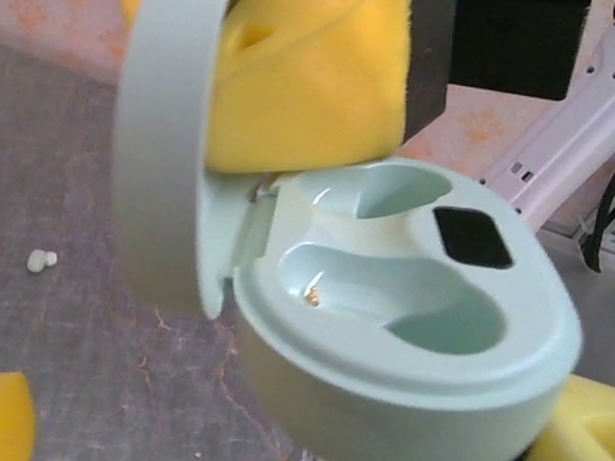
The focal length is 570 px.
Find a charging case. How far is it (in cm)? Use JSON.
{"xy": [393, 386], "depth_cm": 5.4}
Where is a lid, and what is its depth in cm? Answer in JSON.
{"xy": [163, 189], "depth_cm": 5.9}
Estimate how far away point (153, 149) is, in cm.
5.8
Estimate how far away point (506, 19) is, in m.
0.127
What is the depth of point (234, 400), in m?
0.455
